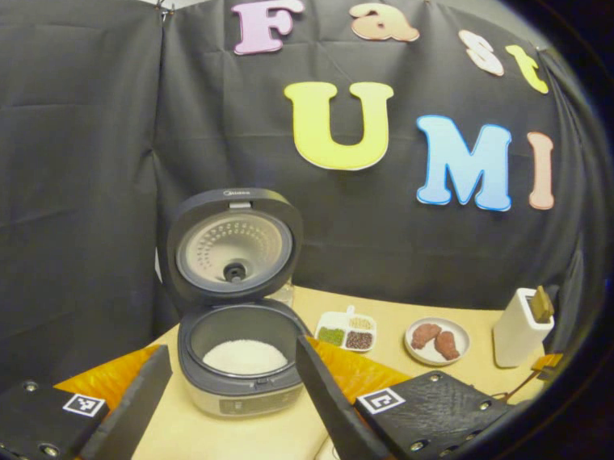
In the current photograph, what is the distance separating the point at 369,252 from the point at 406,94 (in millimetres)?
579

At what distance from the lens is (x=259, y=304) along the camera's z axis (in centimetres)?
50.7

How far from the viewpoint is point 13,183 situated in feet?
1.136

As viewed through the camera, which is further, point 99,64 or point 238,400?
point 99,64

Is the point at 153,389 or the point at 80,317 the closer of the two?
the point at 153,389

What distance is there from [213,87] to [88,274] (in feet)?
2.905

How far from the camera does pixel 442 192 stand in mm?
732

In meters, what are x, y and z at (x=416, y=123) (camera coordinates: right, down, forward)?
(0.364, -0.357, 0.691)

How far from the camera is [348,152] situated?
75.3 centimetres

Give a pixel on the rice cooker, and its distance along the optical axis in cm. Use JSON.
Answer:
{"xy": [238, 384], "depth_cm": 31.1}

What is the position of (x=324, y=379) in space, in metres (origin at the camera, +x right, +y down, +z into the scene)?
(0.013, 0.075, 0.098)

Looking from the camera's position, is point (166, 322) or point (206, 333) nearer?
point (206, 333)

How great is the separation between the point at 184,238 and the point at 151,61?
94.3 centimetres

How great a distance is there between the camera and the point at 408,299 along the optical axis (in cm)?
84.0

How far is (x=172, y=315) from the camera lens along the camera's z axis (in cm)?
101.1

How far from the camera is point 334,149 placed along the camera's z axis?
759 millimetres

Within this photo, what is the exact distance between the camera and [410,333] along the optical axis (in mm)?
620

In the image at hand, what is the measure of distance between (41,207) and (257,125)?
76.2cm
